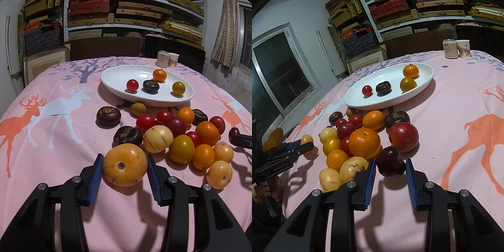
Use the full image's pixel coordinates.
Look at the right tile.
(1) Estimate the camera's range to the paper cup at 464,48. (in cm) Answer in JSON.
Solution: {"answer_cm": 35.1}
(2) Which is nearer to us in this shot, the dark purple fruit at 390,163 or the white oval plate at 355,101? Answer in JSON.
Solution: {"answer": "dark purple fruit"}
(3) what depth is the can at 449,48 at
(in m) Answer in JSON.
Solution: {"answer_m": 0.373}
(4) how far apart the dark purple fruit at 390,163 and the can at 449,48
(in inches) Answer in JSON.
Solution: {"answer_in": 20.9}
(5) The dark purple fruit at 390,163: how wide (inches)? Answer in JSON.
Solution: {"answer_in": 1.0}
